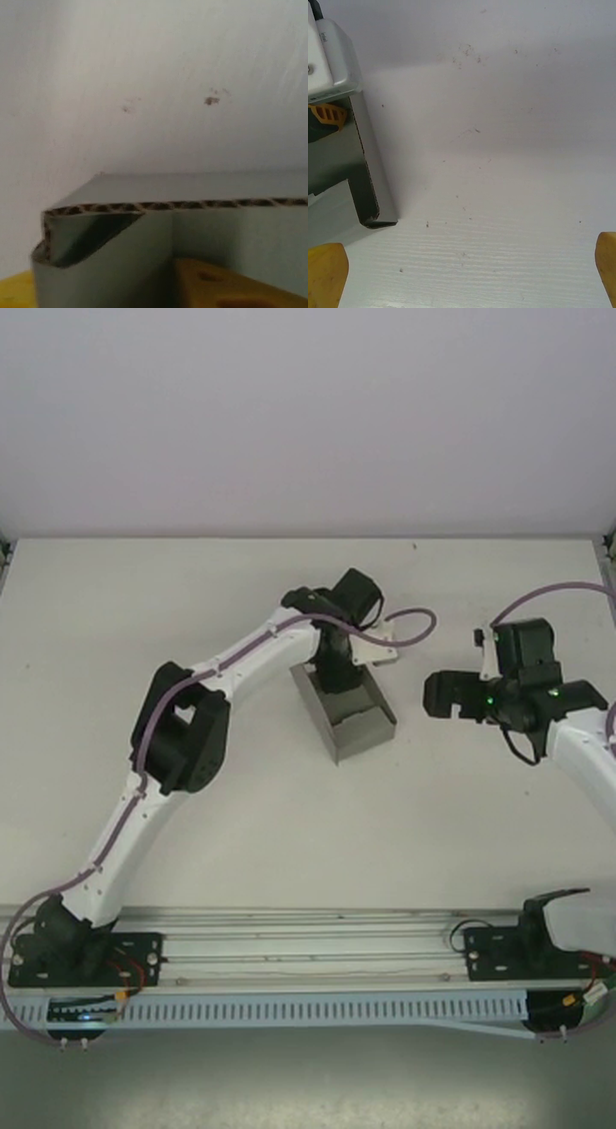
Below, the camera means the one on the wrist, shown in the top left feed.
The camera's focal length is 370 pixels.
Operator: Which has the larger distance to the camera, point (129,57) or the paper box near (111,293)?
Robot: point (129,57)
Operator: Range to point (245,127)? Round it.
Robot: 9cm
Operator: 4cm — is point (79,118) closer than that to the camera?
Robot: no
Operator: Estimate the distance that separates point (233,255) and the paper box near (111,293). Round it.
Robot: 3cm
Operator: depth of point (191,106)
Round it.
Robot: 9cm
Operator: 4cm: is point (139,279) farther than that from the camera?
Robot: yes
